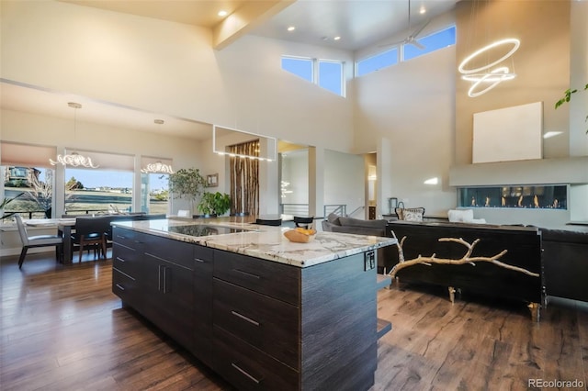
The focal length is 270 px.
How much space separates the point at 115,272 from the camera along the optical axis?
3.07 meters

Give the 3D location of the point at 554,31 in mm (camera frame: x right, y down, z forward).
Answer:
(5337, -3361, 5625)

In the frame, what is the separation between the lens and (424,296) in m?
3.41

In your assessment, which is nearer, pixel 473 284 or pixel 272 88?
pixel 473 284

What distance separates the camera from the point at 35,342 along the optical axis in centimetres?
228

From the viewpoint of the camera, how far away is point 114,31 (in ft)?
13.5

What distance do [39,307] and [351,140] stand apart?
318 inches

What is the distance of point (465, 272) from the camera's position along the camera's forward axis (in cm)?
312

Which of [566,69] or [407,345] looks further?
[566,69]

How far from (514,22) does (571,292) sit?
619 cm

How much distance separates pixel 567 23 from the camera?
215 inches

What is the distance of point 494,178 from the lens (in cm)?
615

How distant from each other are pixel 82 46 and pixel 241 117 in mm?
2728

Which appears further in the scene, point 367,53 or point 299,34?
point 367,53

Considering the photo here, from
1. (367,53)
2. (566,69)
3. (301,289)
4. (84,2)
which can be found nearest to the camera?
(301,289)

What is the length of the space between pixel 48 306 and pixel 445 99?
8.78 m

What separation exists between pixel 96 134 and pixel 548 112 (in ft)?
33.3

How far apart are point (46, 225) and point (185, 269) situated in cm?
474

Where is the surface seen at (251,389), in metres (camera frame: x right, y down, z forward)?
(-0.23, 1.06, 1.50)

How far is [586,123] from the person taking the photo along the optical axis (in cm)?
540

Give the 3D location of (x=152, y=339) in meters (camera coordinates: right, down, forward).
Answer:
(-1.22, 1.23, 2.35)

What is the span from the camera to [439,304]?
3174 mm

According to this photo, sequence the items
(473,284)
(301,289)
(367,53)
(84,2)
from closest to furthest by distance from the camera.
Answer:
(301,289) < (473,284) < (84,2) < (367,53)
